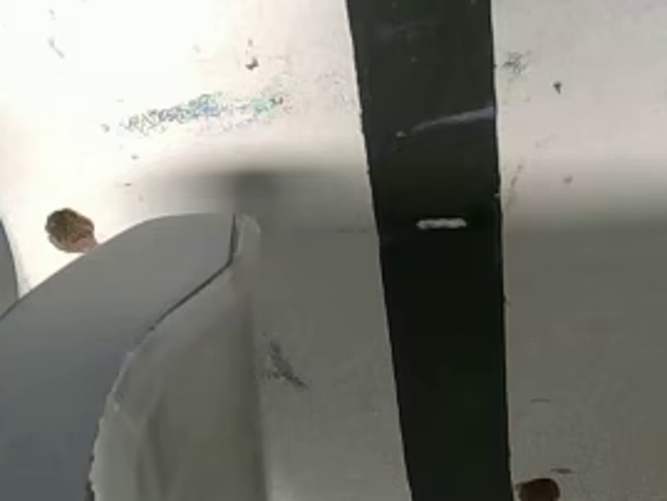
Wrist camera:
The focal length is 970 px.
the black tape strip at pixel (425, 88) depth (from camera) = 14.7 centimetres
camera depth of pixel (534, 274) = 16.4 centimetres
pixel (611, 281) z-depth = 16.4 centimetres
